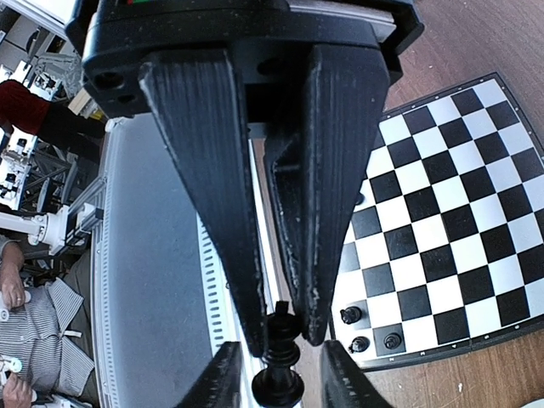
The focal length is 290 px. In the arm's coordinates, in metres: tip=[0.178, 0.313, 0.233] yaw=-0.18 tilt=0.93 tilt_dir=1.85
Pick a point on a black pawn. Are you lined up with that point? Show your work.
Black pawn: at (352, 314)
Going straight down, the gripper lands at: (281, 356)
Offset right in the image: about -0.035 m (measured in the arm's xy plane; from this camera angle, the point appears right of the landing spot)
Offset up in the image: about 0.012 m
Image right, in the arm's axes = (cos(yaw), sin(yaw)) = (cos(-0.18), sin(-0.18)) = (0.984, -0.179)
Image up, in the arm's axes = (-sin(yaw), cos(yaw)) = (0.179, 0.984)
Move = offset right * image right + offset up * image up = -0.035 * (0.984, -0.179) + 0.012 * (0.179, 0.984) = (-0.032, 0.018) m
New position = tip + move = (0.178, 0.313) + (-0.032, 0.018) = (0.146, 0.331) m
Length of the move = sqrt((-0.032)^2 + 0.018^2) = 0.037 m
Lined up (within 0.02 m)? 0.037 >= 0.02, so no
